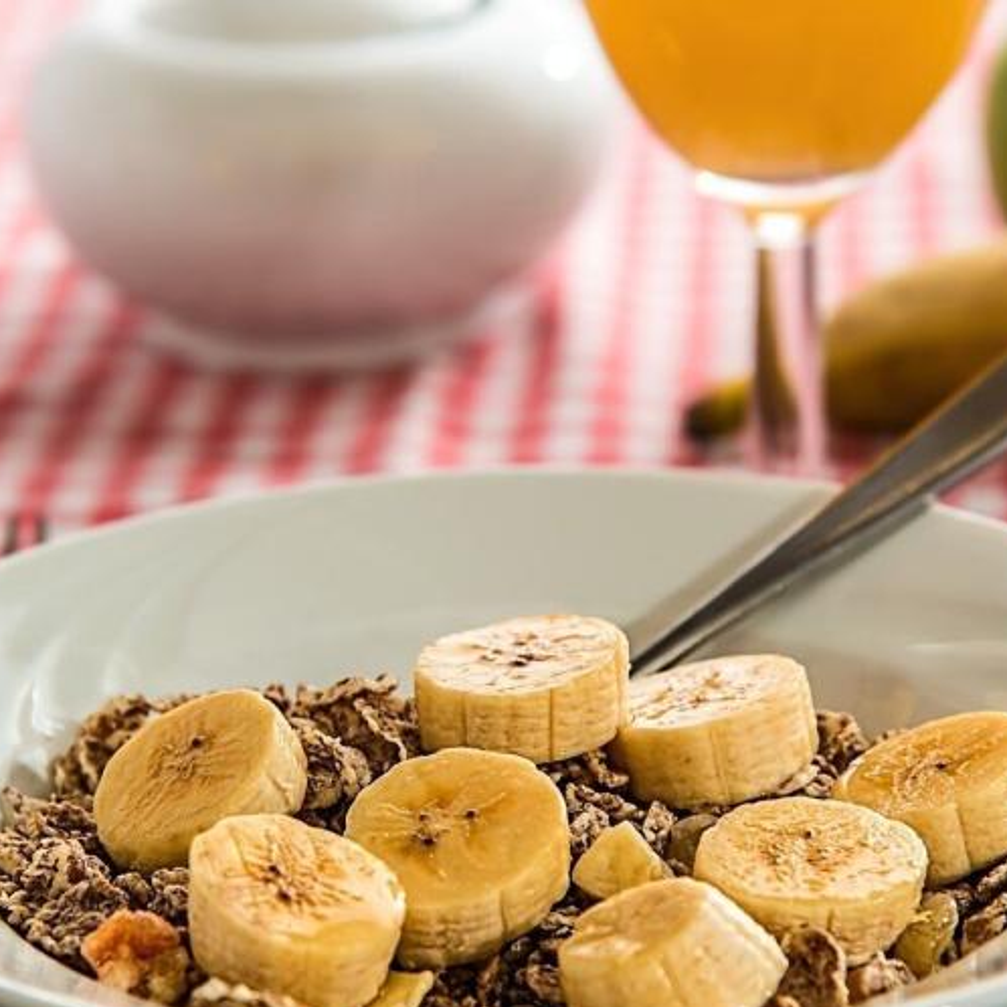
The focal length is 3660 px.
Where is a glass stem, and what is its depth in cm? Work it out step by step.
Position in the image: (787, 350)
Edges: (783, 213), (789, 476)
Size in the image = √((789 - 783)² + (476 - 213)²) = 263 px
Physical size ≈ 4.9 cm
Distance = focal length · physical size / size in the image = 3660 · 4.9 / 263 = 68.2 cm
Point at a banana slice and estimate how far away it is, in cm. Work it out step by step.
Position in the image: (524, 686)
Edges: (419, 698), (623, 676)
Size in the image = √((623 - 419)² + (698 - 676)²) = 205 px
Physical size ≈ 2.8 cm
Distance = focal length · physical size / size in the image = 3660 · 2.8 / 205 = 50.0 cm
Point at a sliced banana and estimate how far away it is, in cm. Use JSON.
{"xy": [963, 787], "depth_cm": 48.0}
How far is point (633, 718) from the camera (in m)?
0.508
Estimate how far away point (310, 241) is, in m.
0.773
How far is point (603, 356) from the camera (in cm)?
80.9
